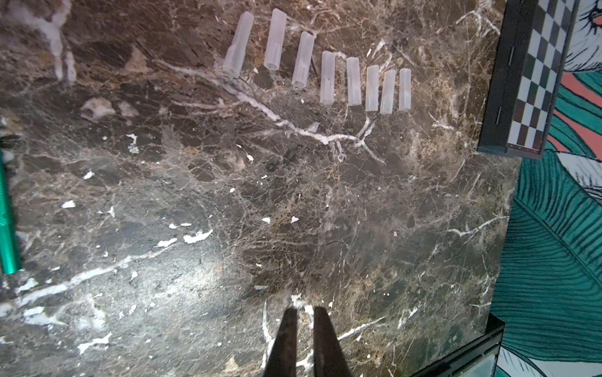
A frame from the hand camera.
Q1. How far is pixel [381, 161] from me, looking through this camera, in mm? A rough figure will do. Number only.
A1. 271

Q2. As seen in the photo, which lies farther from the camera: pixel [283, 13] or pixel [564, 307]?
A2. pixel [564, 307]

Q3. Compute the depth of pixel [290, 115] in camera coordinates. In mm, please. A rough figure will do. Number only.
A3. 210

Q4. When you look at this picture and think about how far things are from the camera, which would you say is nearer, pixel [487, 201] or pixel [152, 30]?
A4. pixel [152, 30]

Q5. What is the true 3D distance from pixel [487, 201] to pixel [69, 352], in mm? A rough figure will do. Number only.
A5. 540

